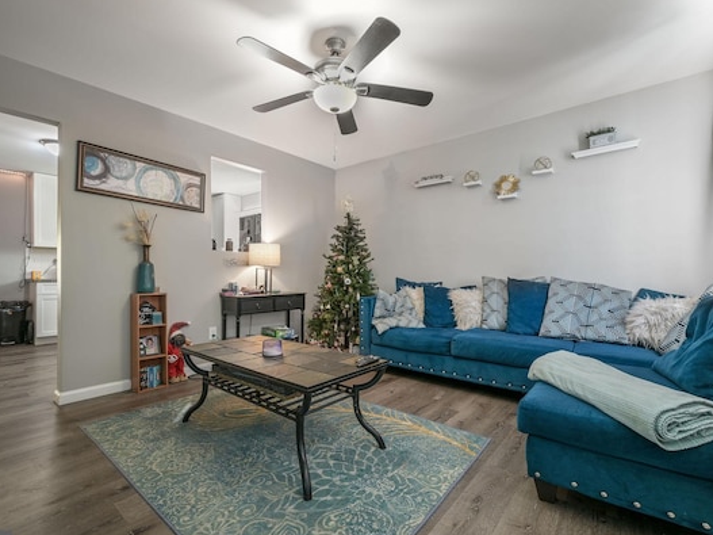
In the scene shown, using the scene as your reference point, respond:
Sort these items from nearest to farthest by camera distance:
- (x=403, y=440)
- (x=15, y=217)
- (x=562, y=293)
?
(x=403, y=440)
(x=562, y=293)
(x=15, y=217)

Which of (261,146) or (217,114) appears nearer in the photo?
(217,114)

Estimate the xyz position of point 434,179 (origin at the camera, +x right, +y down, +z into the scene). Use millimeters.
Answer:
(947, -1068, 4261)

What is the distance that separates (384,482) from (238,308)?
8.56 ft

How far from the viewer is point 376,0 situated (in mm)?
2047

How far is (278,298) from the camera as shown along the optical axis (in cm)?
425

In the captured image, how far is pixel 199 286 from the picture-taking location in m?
3.75

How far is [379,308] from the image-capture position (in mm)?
3828

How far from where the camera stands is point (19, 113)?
2632 millimetres

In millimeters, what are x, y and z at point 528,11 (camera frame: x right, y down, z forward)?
(1043, -1557, 2157)

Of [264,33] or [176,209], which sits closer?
[264,33]

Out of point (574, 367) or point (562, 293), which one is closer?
point (574, 367)

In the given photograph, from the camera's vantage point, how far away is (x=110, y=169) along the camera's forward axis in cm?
305

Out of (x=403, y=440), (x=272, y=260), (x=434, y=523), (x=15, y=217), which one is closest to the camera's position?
(x=434, y=523)

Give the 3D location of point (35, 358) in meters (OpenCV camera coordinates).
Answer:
(-3.94, 1.11, 4.19)

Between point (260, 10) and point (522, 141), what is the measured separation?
2852 millimetres

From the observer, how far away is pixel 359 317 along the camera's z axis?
417 centimetres

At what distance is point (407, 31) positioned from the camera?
7.59 feet

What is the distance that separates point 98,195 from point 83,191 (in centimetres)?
11

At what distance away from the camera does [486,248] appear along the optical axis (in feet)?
13.0

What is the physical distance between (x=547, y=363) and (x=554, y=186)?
235cm

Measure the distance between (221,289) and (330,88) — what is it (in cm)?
259

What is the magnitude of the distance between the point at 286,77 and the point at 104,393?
3076mm
